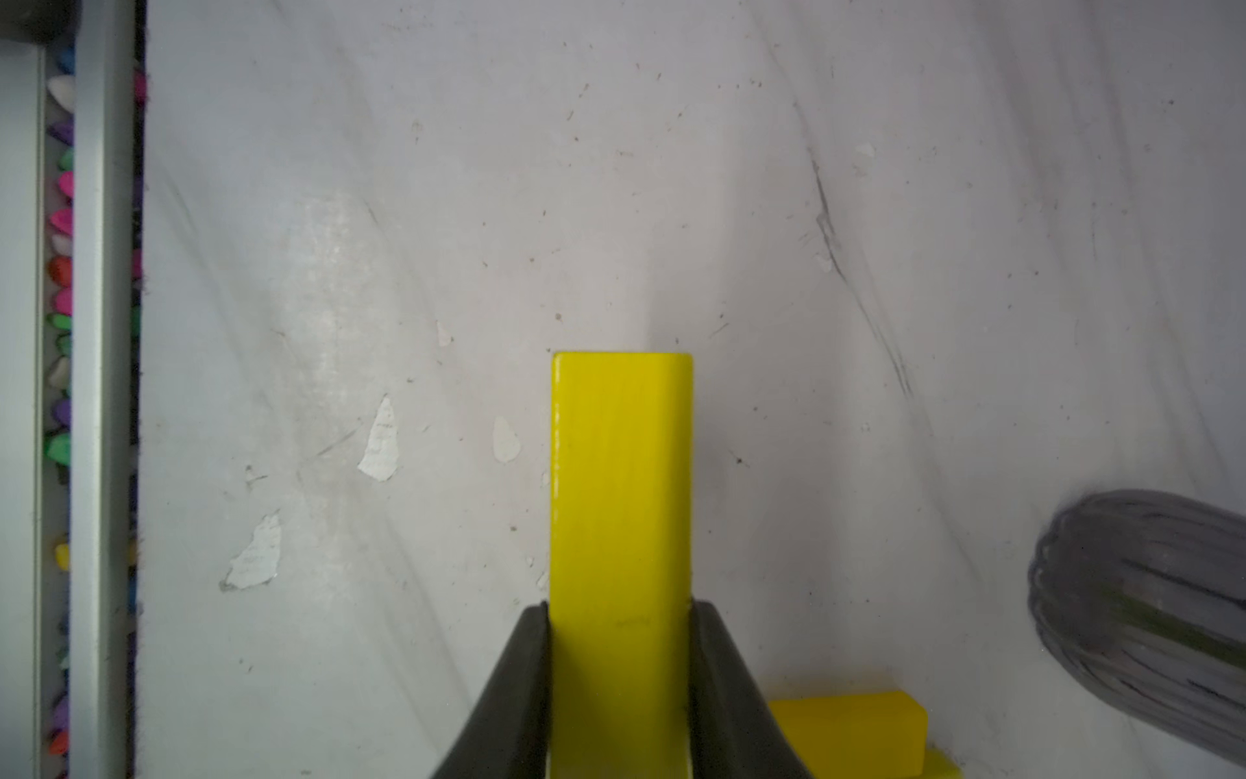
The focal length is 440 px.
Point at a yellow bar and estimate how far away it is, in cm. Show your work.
Pixel: (620, 452)
Endpoints: (550, 565), (690, 566)
Apparent size = √((690 - 550)² + (566 - 565)²) = 140 px
Real size ≈ 2.6 cm
Depth = focal length × real size / apparent size = 440 × 2.6 / 140 = 8.2 cm
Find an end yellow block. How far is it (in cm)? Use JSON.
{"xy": [858, 737], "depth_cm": 19.9}
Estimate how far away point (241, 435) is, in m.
0.161
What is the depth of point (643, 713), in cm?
7.6
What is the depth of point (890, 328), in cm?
21.8
